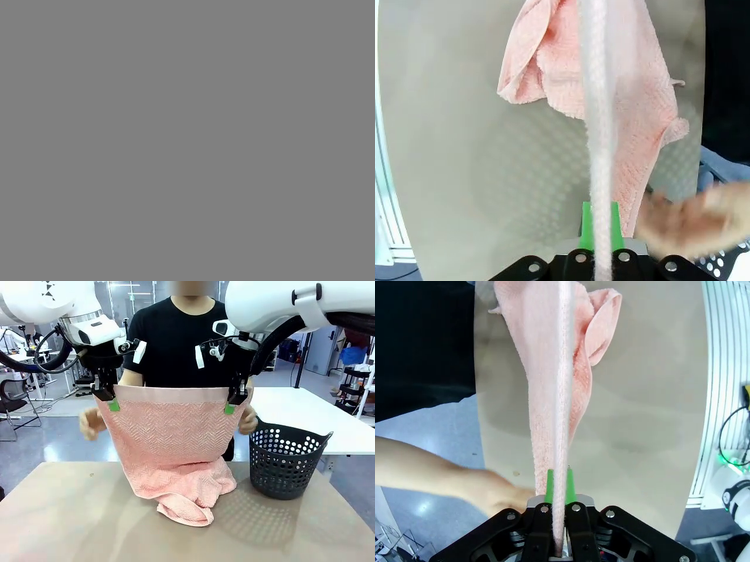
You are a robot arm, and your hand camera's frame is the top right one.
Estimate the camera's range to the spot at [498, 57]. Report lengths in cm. About 46.1 centimetres.
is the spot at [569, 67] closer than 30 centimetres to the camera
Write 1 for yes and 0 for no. 0
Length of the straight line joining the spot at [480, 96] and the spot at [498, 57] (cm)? About 7.0 centimetres apart.
